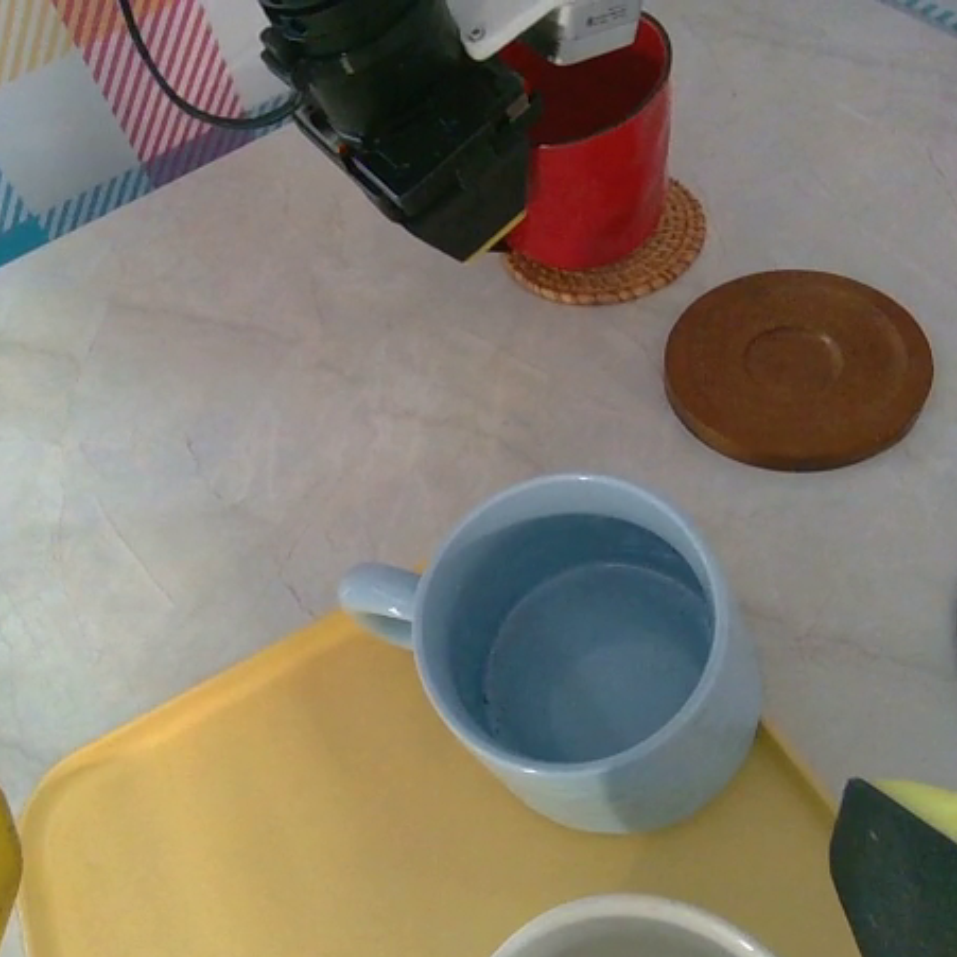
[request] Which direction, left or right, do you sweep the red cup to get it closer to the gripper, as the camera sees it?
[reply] left
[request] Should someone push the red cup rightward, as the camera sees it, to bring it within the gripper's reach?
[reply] no
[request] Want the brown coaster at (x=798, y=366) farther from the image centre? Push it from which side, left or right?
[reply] left
